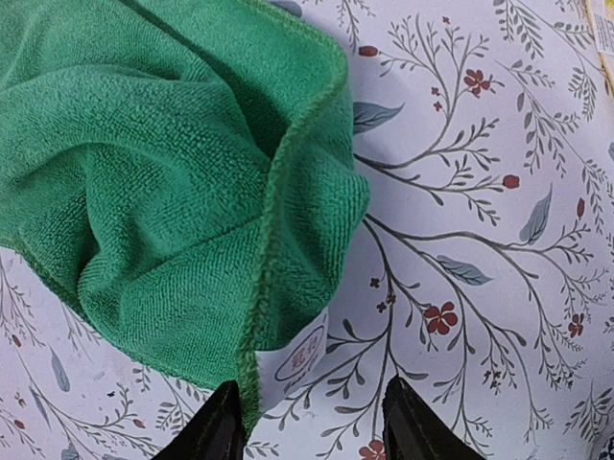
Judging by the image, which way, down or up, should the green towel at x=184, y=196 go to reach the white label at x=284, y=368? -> Down
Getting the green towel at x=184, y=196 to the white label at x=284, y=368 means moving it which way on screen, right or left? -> Right
